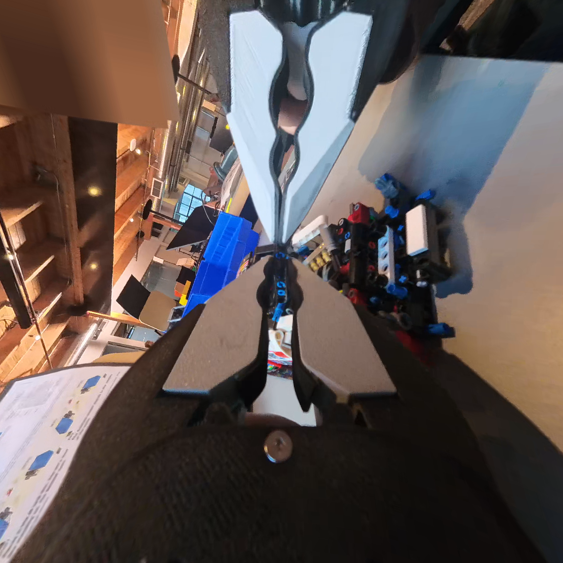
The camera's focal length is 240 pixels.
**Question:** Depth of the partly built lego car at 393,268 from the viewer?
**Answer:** 13.0 centimeters.

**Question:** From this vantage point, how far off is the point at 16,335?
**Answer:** 440.4 centimeters.

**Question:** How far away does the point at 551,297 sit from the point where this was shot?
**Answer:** 8.2 centimeters.

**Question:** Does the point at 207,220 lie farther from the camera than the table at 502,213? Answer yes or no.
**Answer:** Yes.

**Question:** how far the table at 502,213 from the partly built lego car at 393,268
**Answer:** 5.0 centimeters.

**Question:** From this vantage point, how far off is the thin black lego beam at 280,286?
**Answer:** 14.7 centimeters.

